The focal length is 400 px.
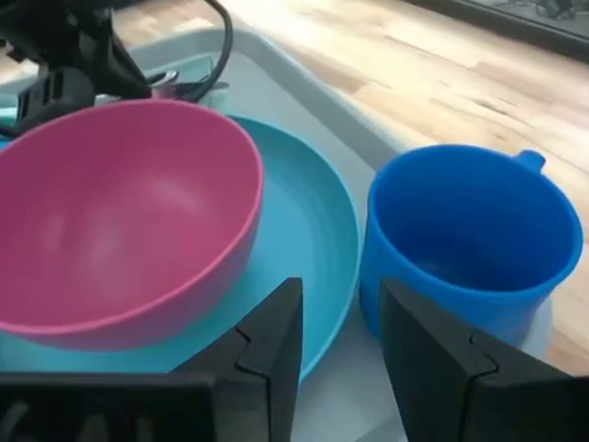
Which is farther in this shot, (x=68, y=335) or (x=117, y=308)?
(x=117, y=308)

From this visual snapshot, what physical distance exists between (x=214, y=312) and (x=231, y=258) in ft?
0.259

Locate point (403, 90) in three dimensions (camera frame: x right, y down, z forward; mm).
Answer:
(111, -133, 404)

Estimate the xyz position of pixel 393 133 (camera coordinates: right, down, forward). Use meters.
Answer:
(0.089, -0.079, 0.357)

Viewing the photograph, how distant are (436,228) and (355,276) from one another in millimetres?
57

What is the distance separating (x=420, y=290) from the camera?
0.152 metres

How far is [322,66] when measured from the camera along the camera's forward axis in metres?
0.438

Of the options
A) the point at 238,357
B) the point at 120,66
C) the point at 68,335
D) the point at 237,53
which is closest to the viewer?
the point at 238,357

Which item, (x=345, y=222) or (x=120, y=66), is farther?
(x=120, y=66)

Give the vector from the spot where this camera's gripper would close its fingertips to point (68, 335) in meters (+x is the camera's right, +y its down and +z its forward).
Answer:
(-0.096, 0.023, 0.037)

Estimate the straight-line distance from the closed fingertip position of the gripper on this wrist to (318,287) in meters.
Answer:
0.131

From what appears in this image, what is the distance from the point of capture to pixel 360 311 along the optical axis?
23.8 centimetres

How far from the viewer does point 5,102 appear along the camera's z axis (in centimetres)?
38.5

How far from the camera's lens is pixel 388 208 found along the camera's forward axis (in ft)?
0.661

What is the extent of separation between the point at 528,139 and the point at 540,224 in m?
0.204

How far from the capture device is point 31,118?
0.843 feet

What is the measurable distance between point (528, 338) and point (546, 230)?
0.060 metres

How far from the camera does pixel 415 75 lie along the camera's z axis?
42.1cm

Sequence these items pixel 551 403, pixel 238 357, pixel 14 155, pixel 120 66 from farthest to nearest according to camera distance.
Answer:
pixel 120 66 > pixel 14 155 > pixel 238 357 > pixel 551 403

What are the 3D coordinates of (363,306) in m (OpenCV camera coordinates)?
(0.038, 0.046, 0.215)

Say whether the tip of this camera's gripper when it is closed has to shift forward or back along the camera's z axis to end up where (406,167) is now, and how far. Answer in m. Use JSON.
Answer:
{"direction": "forward", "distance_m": 0.085}

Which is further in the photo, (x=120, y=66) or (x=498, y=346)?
(x=120, y=66)

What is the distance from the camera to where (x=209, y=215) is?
0.247 m

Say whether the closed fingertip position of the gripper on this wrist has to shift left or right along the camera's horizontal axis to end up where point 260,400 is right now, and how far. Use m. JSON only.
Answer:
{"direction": "left", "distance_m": 0.017}

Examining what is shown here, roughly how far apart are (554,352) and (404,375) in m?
0.188

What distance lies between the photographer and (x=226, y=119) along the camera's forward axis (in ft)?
0.731

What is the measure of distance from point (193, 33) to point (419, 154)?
1.176ft
